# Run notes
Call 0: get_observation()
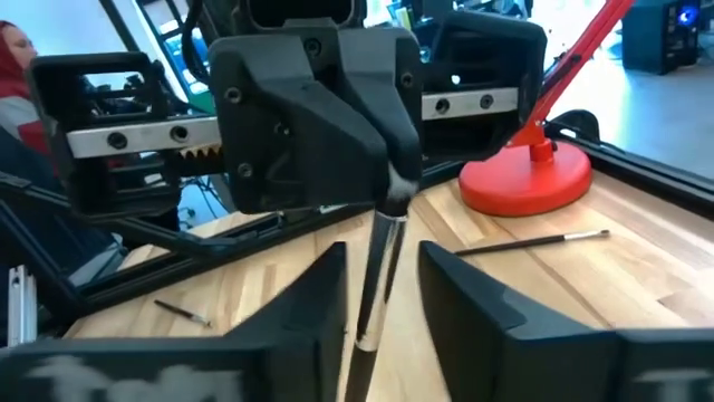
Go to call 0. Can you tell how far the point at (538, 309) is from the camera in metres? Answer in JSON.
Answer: {"estimate_m": 0.066}
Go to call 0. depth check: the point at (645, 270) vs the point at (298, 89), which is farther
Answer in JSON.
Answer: {"estimate": "point at (645, 270)"}
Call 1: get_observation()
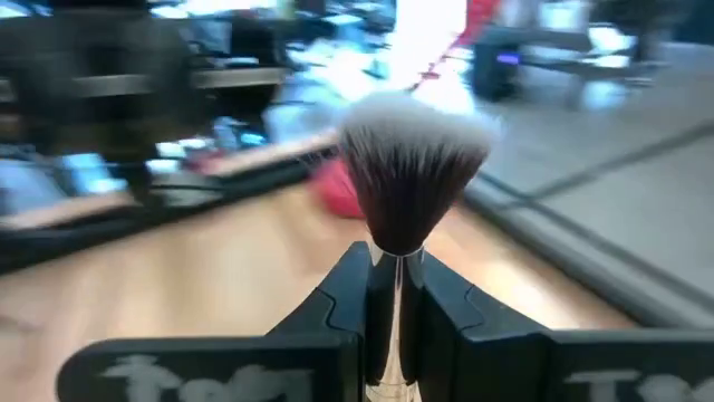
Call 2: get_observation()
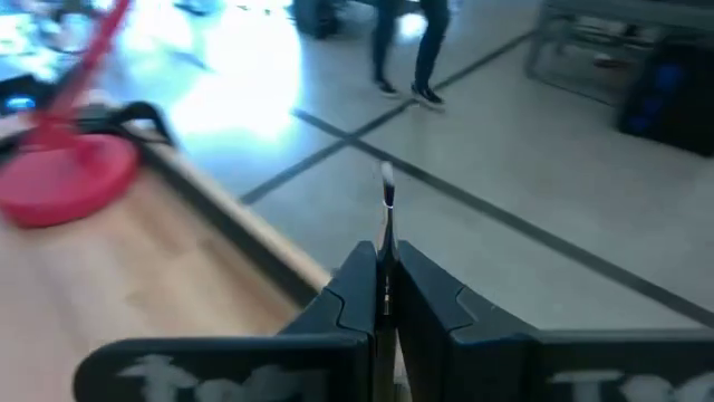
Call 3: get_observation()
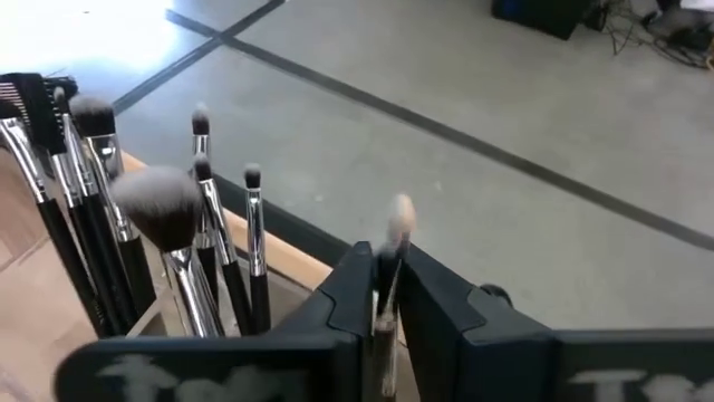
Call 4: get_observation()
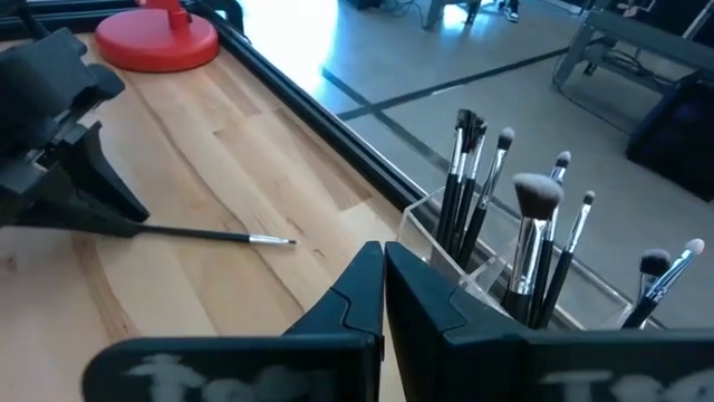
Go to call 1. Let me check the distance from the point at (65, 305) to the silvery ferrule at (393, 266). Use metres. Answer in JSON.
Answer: {"estimate_m": 0.441}
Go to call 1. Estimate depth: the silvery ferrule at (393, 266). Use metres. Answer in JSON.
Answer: {"estimate_m": 0.088}
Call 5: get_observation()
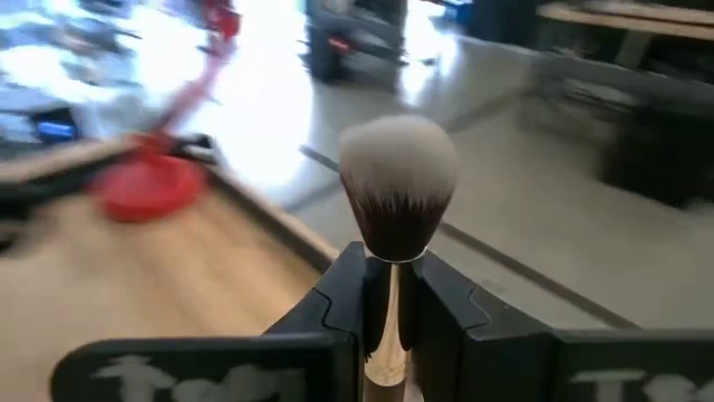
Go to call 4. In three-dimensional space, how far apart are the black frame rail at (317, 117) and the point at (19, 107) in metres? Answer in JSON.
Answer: {"estimate_m": 0.251}
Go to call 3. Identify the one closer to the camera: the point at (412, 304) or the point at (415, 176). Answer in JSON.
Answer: {"estimate": "point at (412, 304)"}
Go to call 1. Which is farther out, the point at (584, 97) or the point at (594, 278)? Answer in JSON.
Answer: {"estimate": "point at (584, 97)"}
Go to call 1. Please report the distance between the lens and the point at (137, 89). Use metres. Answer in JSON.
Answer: {"estimate_m": 0.181}
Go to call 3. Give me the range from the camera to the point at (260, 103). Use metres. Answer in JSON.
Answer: {"estimate_m": 1.527}
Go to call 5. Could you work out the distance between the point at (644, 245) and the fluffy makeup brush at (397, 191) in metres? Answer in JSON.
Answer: {"estimate_m": 2.192}
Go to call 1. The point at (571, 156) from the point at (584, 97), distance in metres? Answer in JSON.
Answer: {"estimate_m": 1.201}
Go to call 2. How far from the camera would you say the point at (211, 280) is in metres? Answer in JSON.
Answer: {"estimate_m": 0.329}
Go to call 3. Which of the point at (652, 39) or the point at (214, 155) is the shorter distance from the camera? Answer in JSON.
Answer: {"estimate": "point at (214, 155)"}
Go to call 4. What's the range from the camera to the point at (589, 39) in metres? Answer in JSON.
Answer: {"estimate_m": 2.404}
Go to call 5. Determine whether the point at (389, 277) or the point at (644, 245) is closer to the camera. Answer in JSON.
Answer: {"estimate": "point at (389, 277)"}
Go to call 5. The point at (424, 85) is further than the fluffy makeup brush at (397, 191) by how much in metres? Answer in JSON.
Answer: {"estimate_m": 3.429}
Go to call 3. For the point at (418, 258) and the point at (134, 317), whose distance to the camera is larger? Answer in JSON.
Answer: {"estimate": "point at (134, 317)"}
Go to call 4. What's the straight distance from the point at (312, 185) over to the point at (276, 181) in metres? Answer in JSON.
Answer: {"estimate_m": 0.035}
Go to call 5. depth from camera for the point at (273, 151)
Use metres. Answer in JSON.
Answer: {"estimate_m": 2.395}
